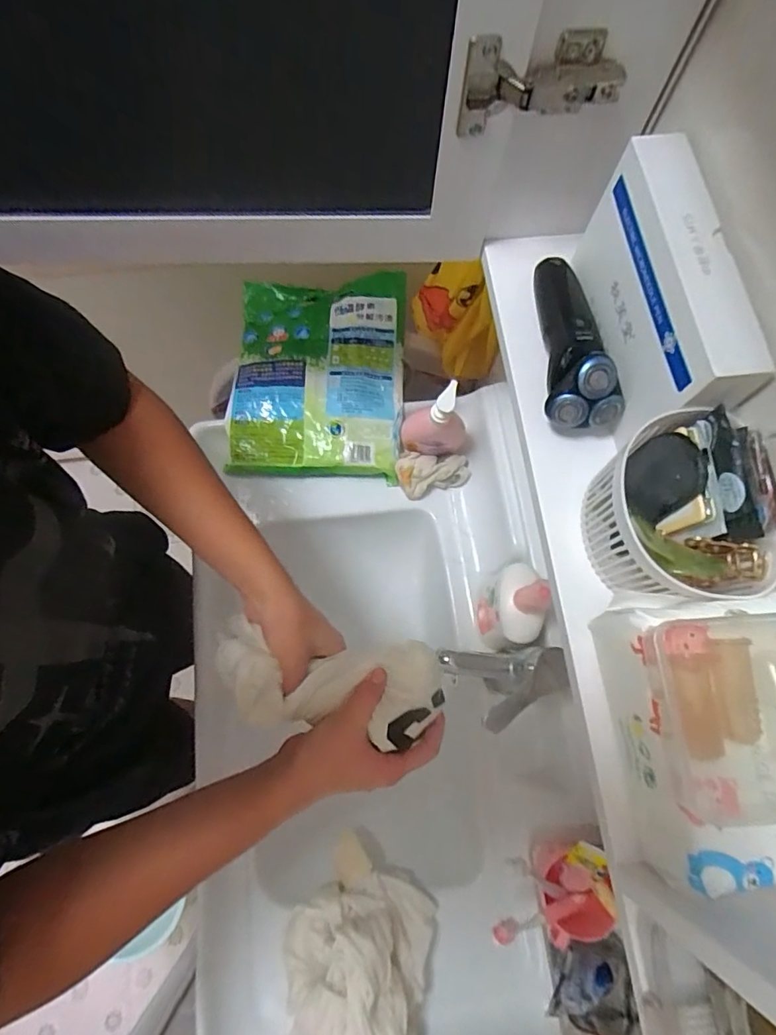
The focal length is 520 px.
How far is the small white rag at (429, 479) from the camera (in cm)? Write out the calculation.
Opposite edges: (396, 474), (471, 474)
Actual size: about 11.2 cm
Size in pixels = 471 - 396 = 75 px
Depth = focal length * actual size / size in pixels = 520 * 11.2 / 75 = 77.7 cm
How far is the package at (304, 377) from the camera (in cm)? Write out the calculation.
Opposite edges: (390, 271), (390, 483)
Actual size: about 32.7 cm
Size in pixels = 483 - 271 = 212 px
Depth = focal length * actual size / size in pixels = 520 * 32.7 / 212 = 80.2 cm
